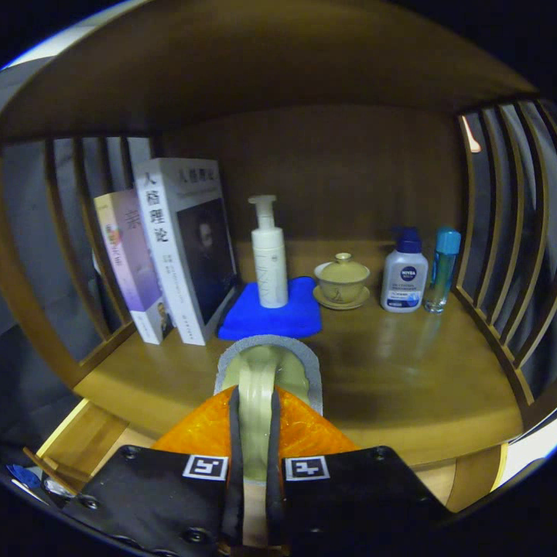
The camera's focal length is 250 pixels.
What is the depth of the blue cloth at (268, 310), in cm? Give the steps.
Physical size ≈ 12.7 cm
Endpoints: (226, 315), (317, 305)
Size in pixels = √((317 - 226)² + (315 - 305)²) = 92 px
Depth = focal length · physical size / size in pixels = 250 · 12.7 / 92 = 34.5 cm
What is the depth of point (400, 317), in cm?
32.7
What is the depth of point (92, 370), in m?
0.28
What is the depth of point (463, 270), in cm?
32.8
